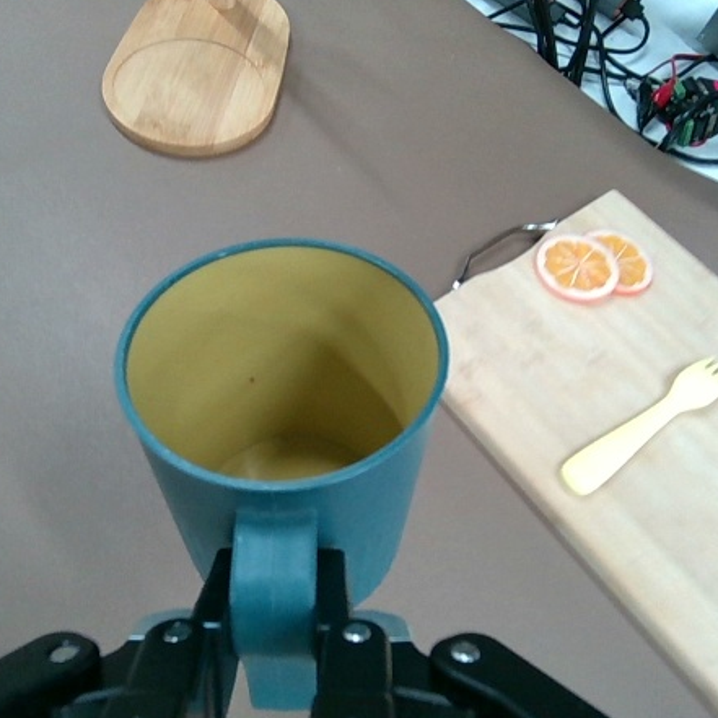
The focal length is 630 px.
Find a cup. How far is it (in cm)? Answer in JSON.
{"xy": [284, 365], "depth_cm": 20.8}
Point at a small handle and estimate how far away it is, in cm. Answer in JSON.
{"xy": [591, 468], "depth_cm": 37.8}
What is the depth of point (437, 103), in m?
0.55
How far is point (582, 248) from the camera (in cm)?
45.6
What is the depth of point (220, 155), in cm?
48.7
